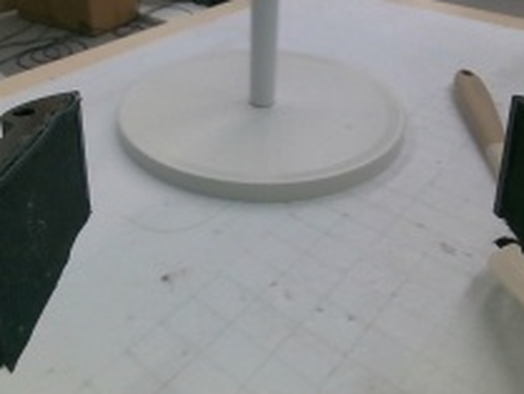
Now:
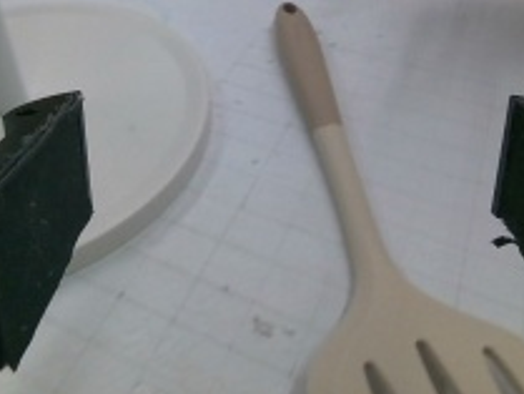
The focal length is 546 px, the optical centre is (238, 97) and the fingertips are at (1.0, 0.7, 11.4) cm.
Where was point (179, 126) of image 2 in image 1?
[383, 130]
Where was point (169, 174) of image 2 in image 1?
[371, 157]
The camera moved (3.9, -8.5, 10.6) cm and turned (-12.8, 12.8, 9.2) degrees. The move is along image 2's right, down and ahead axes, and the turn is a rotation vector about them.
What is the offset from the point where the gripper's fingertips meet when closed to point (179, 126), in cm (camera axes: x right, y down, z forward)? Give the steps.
Match in image 1: (383, 130)
Lens distortion: small
Corrected for the turn = (383, 130) rotated by (12.8, -12.8, -9.2) degrees = (253, -5)
Shift in y = -5 - 126 = -131 px
Pixels from centre = -5 - 97 = -102 px
Depth = (focal length * move down - pixels from centre * move ahead) / shift = (546 * (-8.5) - (-102) * 10.6) / (-131) = (-4641 - (-1081.2)) / (-131) = -3559.8 / (-131) = 27.2 cm
Right of the camera = (x - centre x) * depth / focal length = (179 - 238) * 27.2 / 546 = -2.9 cm
Down from the camera = (y - centre y) * depth / focal length = (126 - 97) * 27.2 / 546 = 1.4 cm
From the fingertips = (right, down, depth) - fingertips = (-2.9, 1.4, 27.2) - (1.0, 0.7, 11.4) = (-3.9, 0.7, 15.8) cm
Between the fingers? no
